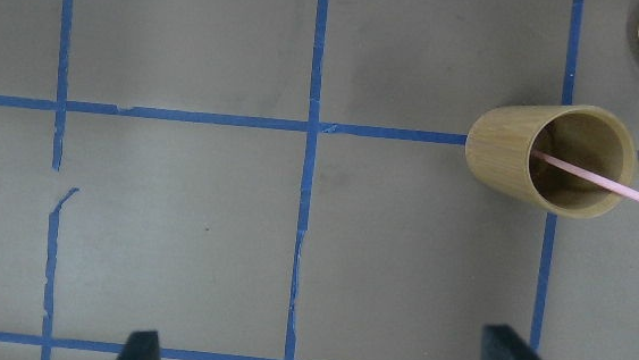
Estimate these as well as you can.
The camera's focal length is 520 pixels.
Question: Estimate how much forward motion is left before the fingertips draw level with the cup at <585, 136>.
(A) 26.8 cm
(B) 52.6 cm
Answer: A

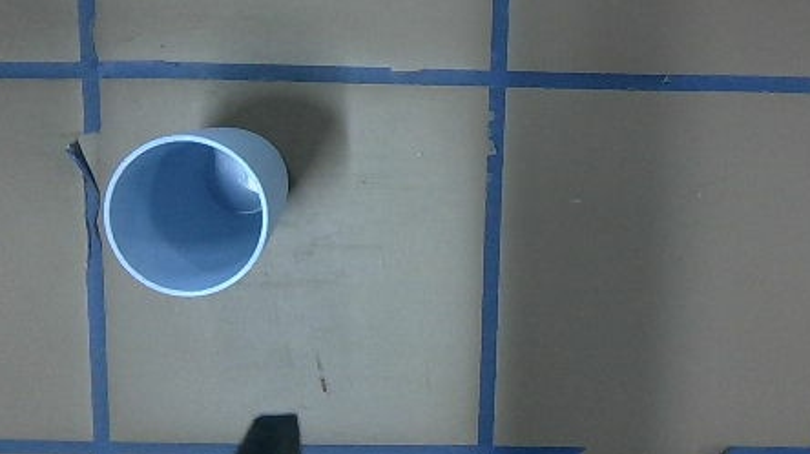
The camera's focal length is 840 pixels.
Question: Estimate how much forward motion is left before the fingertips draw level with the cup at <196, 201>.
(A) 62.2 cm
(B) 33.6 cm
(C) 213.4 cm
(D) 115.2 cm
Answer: B

